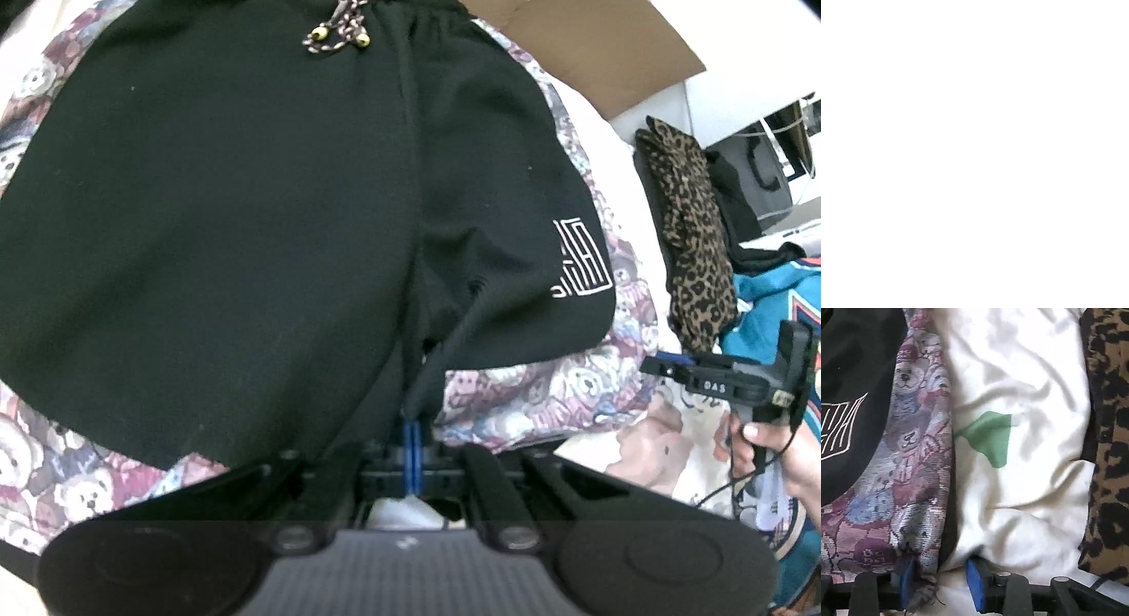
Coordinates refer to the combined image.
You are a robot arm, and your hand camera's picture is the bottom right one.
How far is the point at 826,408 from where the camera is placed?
0.22 meters

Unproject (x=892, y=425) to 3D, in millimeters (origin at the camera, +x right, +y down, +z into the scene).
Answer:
(-62, -29, 194)

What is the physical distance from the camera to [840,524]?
0.15 metres

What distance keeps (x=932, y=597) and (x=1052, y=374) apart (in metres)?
0.19

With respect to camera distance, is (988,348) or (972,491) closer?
(972,491)

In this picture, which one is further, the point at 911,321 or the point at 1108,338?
the point at 911,321

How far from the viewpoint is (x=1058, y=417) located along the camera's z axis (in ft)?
0.62

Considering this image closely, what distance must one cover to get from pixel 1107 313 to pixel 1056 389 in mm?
79

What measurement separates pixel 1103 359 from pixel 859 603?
18.5 centimetres

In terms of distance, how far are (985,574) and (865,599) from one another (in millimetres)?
50

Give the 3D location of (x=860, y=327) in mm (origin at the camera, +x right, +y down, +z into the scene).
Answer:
(-136, -174, 280)

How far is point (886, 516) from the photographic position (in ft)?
0.49

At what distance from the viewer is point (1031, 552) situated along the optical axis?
0.14 m

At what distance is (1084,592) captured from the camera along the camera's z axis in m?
0.07

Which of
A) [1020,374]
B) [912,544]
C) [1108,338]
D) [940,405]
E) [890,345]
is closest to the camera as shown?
[912,544]

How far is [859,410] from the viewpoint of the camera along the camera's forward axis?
0.679ft

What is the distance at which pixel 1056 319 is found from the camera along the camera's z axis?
0.832ft

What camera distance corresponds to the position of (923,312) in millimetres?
265

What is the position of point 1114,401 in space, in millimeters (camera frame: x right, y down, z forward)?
(88, -40, 149)

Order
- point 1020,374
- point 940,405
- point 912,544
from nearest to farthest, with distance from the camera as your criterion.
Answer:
1. point 912,544
2. point 940,405
3. point 1020,374

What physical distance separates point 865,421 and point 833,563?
0.11m

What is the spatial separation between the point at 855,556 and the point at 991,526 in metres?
0.08

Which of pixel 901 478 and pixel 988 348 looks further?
pixel 988 348
